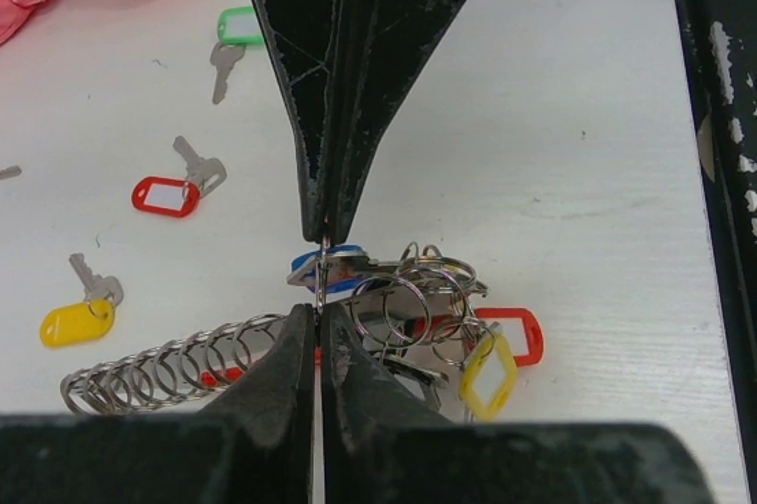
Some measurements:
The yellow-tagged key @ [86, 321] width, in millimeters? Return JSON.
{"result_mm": 20}
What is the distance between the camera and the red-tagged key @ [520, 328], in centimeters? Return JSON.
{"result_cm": 21.1}
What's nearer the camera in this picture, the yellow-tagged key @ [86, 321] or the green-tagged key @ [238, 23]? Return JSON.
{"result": "yellow-tagged key"}
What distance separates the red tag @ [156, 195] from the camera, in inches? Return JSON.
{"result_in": 12.3}
